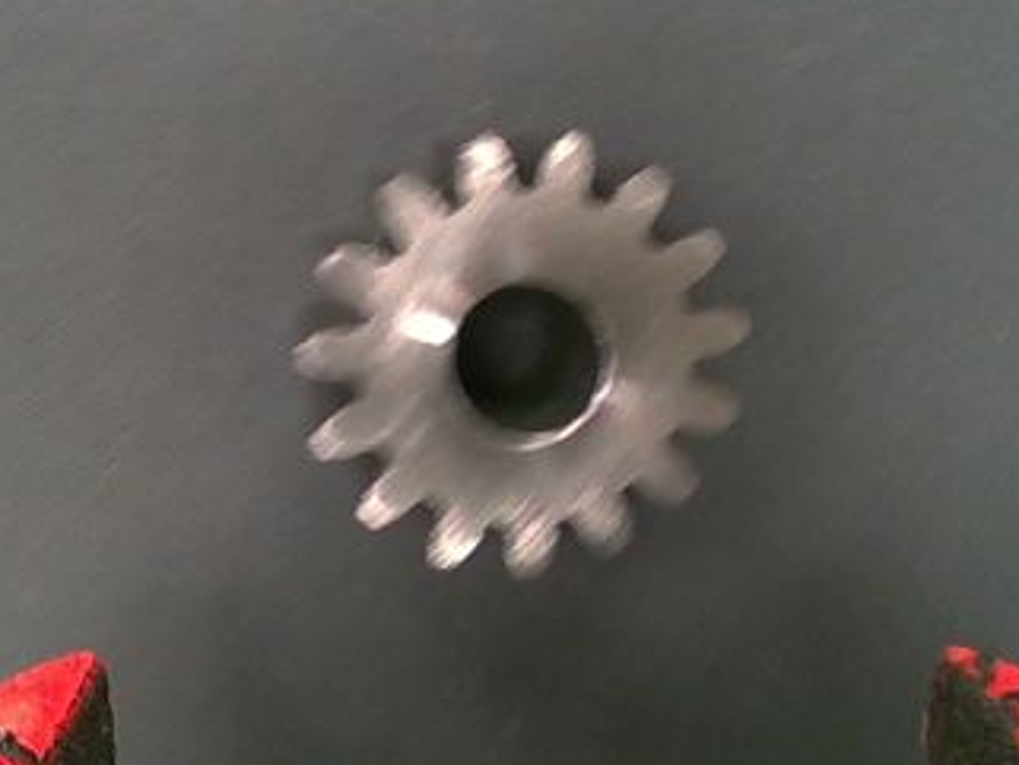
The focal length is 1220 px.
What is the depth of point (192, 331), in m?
0.135
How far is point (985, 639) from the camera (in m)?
0.155
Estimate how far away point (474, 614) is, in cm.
14.6
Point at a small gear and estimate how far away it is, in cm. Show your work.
Position in the image: (522, 353)
Edges: (393, 182), (625, 492)
Size in pixels = sqrt((625 - 393)^2 + (492 - 182)^2) = 387 px
Actual size ≈ 4.2 cm
Depth = focal length * actual size / size in pixels = 1220 * 4.2 / 387 = 13.2 cm
